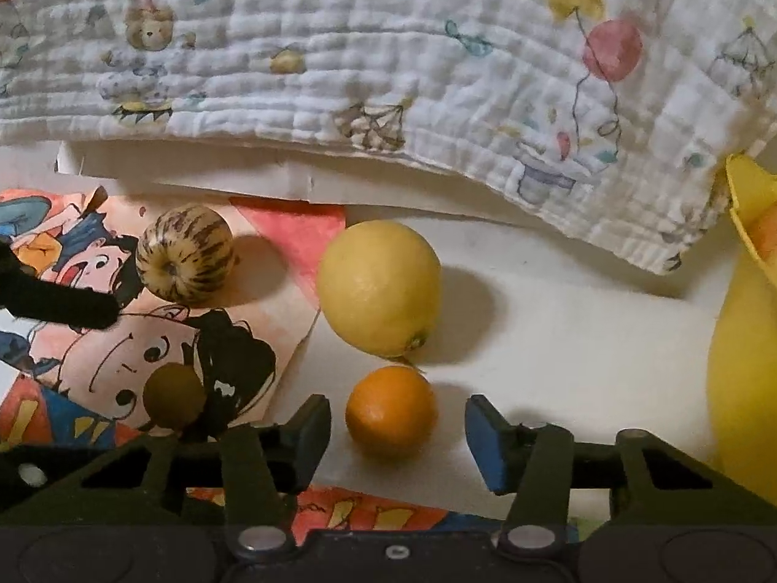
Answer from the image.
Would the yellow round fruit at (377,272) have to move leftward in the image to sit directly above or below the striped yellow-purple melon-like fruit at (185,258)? Yes.
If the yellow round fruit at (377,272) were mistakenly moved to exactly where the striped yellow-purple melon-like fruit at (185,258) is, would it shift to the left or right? Left.
